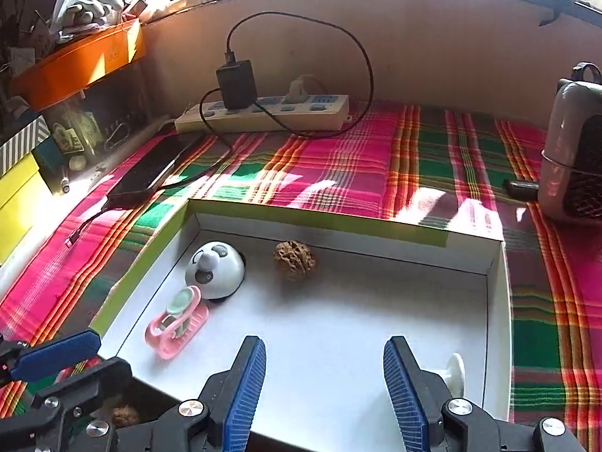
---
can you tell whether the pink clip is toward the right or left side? left
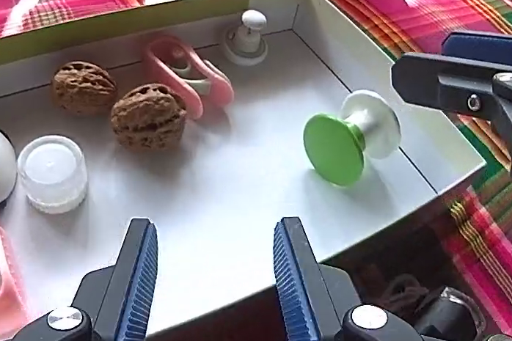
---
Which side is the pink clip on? left
